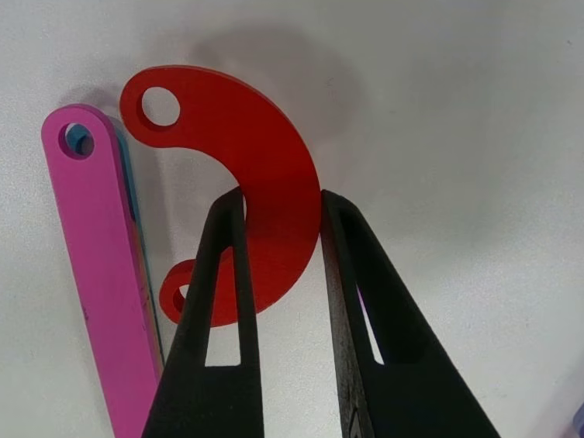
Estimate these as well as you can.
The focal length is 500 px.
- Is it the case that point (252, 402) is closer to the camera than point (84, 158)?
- Yes.
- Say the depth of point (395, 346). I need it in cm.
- 8.9 centimeters.
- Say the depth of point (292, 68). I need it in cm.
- 13.0 centimeters.
